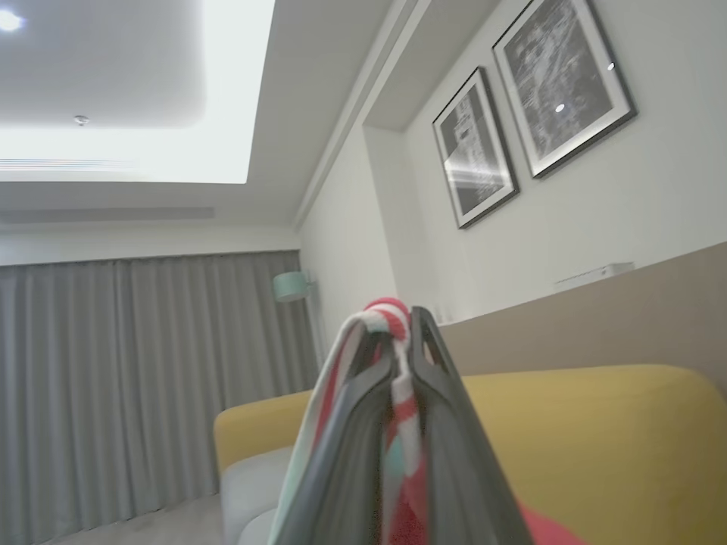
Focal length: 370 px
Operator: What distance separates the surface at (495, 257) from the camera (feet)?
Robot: 5.4 ft
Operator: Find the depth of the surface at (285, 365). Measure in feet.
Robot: 11.4 ft
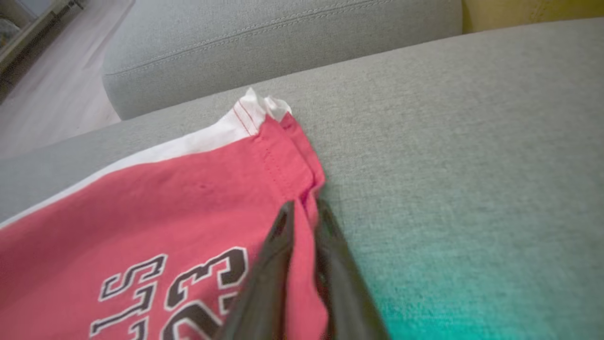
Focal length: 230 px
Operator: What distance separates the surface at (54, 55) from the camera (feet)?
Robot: 5.3 ft
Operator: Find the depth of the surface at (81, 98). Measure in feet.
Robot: 3.6 ft
